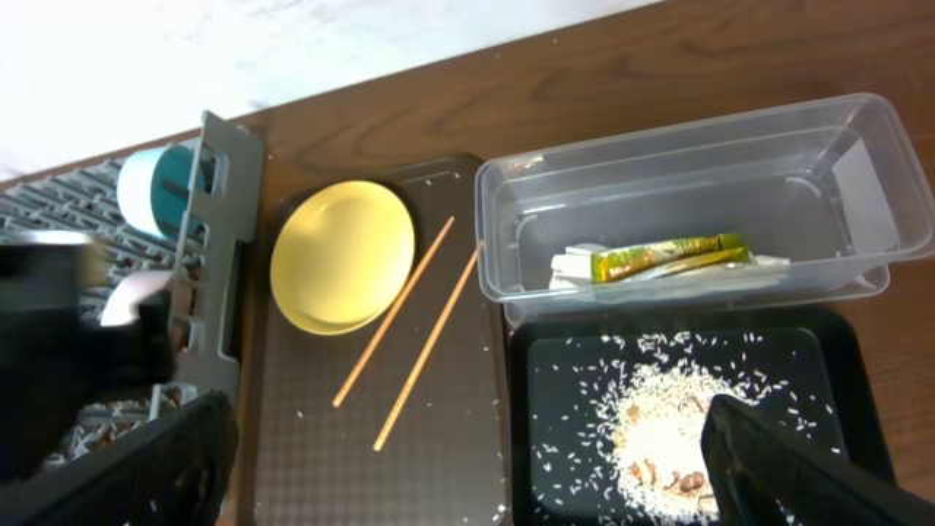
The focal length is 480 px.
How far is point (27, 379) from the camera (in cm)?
26.1
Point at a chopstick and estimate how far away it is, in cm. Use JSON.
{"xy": [430, 253], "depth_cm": 53.0}
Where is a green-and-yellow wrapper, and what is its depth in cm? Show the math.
Pixel: (618, 263)
Edge pixels: (592, 270), (738, 234)
Size in the image = sqrt((738 - 592)**2 + (270 - 234)**2) = 150 px
Actual size ~ 12.7 cm
Depth = focal length * actual size / size in the image = 480 * 12.7 / 150 = 40.6 cm
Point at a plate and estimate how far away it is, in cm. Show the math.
Pixel: (345, 243)
Edge pixels: (284, 315), (399, 200)
Size in the image = sqrt((399 - 284)**2 + (315 - 200)**2) = 163 px
Actual size ~ 18.8 cm
Depth = focal length * actual size / size in the image = 480 * 18.8 / 163 = 55.4 cm
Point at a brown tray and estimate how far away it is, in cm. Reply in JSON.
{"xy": [427, 482], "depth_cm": 44.8}
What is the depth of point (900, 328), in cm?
37.8
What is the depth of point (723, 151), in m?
0.420
